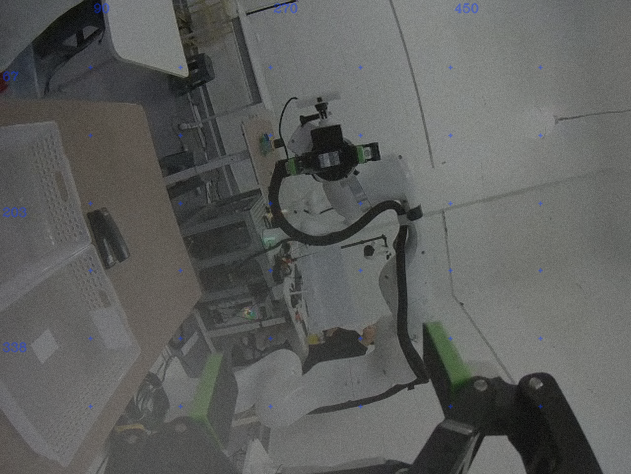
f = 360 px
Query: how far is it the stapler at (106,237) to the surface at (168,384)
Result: 49cm
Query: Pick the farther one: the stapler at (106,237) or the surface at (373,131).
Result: The surface at (373,131)
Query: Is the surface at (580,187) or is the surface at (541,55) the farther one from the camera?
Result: The surface at (580,187)
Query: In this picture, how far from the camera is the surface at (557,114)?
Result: 364cm
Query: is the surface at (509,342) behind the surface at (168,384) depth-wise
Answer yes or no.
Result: Yes
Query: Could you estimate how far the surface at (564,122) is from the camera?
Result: 367cm
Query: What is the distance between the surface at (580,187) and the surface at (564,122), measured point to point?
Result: 93cm
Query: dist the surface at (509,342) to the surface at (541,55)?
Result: 347cm
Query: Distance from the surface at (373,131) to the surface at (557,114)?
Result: 247cm
